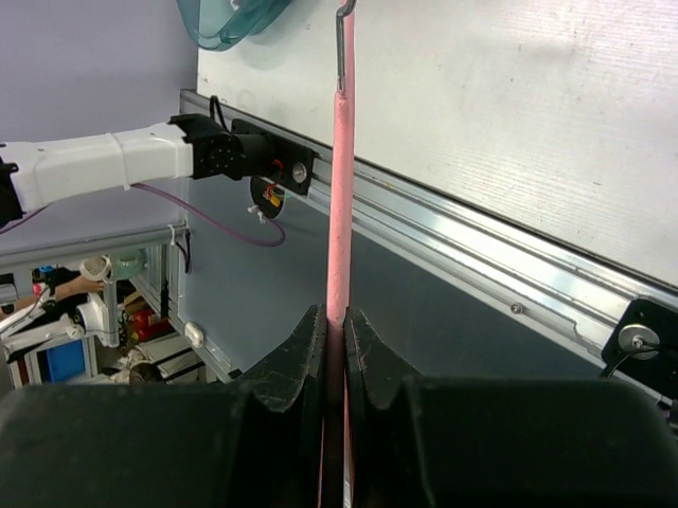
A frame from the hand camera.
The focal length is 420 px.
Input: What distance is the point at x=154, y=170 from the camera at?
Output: 20.1 inches
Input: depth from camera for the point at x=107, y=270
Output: 42.2 inches
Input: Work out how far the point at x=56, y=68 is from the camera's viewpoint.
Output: 25.5 inches
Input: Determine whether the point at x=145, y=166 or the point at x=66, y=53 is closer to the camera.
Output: the point at x=145, y=166
